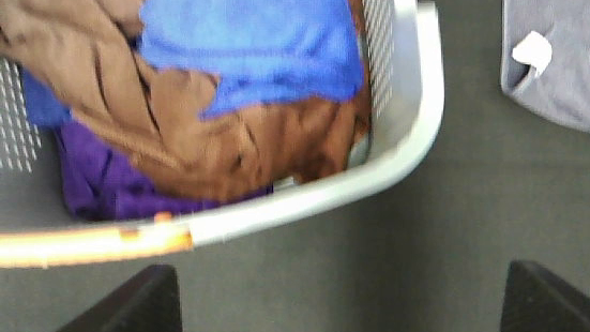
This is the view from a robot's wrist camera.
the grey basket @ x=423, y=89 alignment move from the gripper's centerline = right 4 cm, up 2 cm
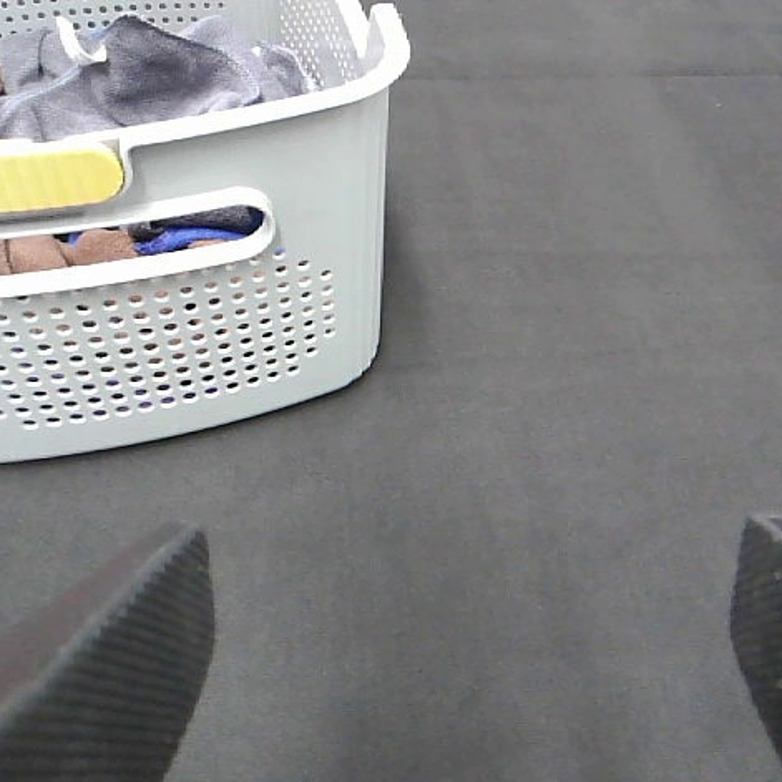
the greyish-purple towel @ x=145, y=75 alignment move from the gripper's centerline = left 18 cm, up 6 cm
